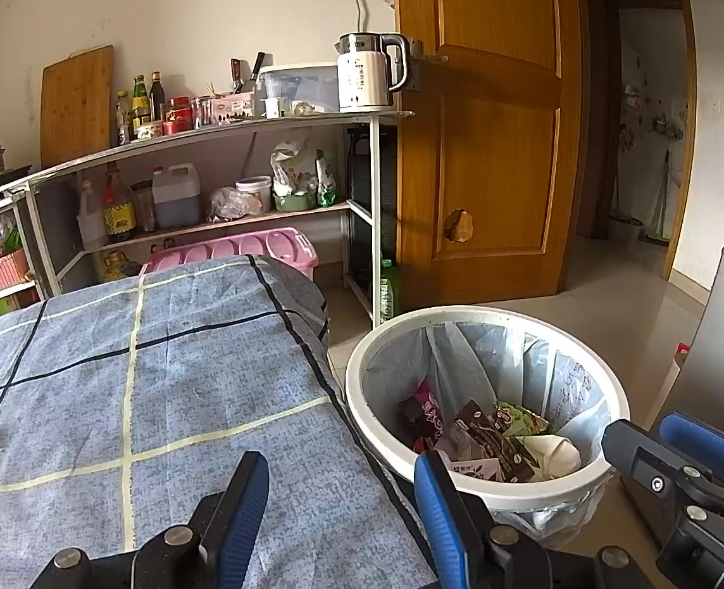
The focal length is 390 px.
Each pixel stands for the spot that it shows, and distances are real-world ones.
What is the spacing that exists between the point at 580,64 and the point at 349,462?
5.455 ft

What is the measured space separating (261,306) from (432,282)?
108.1 centimetres

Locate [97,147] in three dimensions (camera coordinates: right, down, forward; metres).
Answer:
(-0.915, -0.567, 1.081)

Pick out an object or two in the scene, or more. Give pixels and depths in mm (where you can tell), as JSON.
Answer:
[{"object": "wooden door", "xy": [482, 106], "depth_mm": 1187}, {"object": "metal shelf rack", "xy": [223, 132], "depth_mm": 950}, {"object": "white round trash bin", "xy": [488, 322], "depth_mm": 402}, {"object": "pink bin", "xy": [235, 249]}, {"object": "blue checked tablecloth", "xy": [96, 410], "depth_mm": 261}]

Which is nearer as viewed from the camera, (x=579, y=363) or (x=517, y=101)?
(x=579, y=363)

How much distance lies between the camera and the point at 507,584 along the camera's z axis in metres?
0.054

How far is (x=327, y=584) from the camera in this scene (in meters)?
0.151

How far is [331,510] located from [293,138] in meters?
1.173

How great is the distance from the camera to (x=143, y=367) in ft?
1.038

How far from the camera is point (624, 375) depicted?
1.113 metres

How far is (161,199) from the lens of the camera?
46.23 inches

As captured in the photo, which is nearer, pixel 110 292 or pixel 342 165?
pixel 110 292

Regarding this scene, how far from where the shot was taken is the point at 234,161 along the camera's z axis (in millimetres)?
1348

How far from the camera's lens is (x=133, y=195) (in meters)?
1.161

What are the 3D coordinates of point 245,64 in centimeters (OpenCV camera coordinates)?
(-40.6, -86.8, 121.5)

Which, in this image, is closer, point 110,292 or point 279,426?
point 279,426

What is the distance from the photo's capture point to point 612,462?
11.9 cm

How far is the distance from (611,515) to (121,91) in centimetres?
193.8
